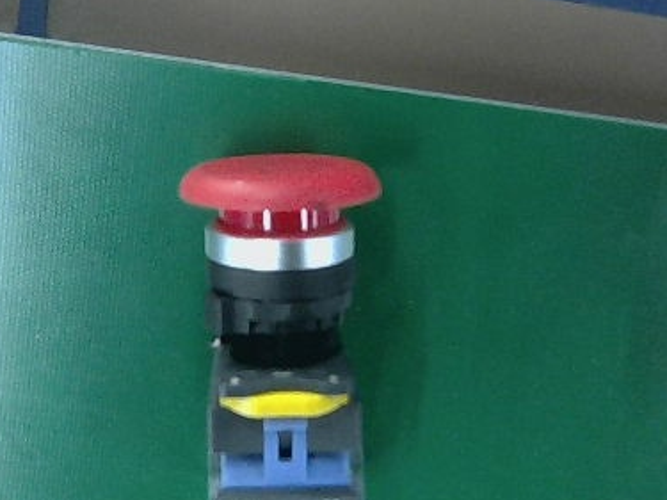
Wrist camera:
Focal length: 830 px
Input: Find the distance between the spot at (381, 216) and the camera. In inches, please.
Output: roughly 7.4 in
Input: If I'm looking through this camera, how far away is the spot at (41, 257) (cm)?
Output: roughly 18.1 cm
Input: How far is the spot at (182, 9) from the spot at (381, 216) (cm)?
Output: roughly 10.0 cm
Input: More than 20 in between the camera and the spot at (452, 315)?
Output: no
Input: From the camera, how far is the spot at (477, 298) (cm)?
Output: roughly 19.2 cm
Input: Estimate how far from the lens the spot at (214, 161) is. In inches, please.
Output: roughly 7.1 in
